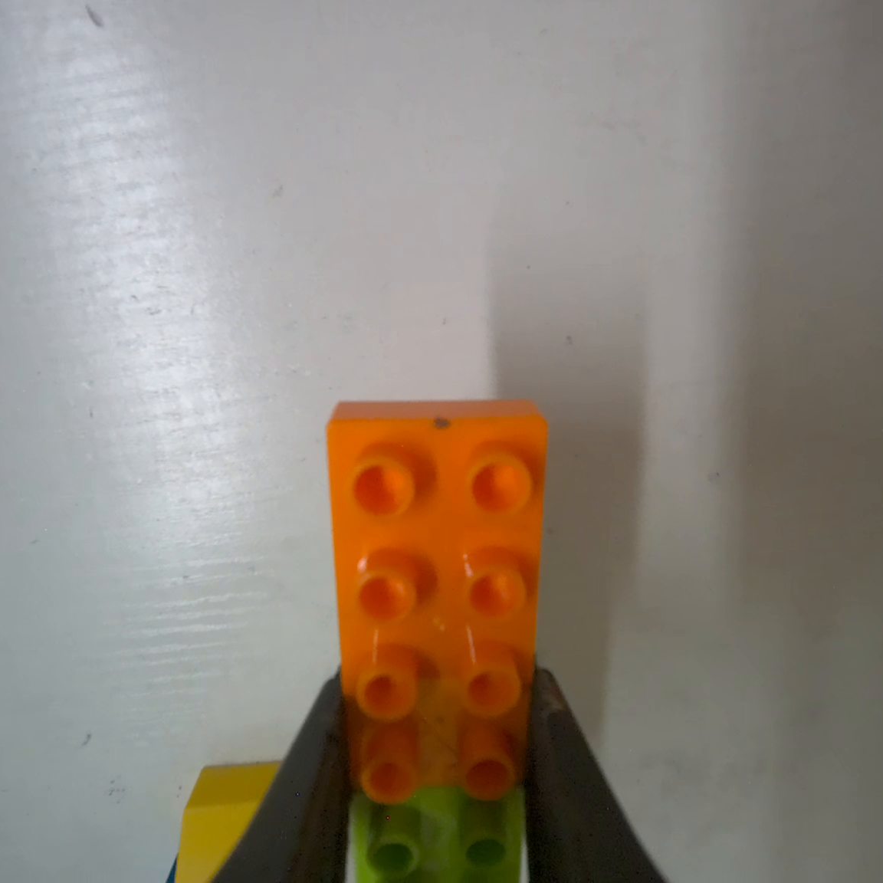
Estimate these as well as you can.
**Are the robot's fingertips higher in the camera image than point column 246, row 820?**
yes

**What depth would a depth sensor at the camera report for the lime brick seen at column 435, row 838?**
around 9.2 cm

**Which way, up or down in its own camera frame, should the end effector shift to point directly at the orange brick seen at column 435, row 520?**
up

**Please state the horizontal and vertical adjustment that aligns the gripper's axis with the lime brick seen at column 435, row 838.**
0.2 cm right, 1.7 cm down

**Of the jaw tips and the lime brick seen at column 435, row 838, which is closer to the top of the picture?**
the jaw tips

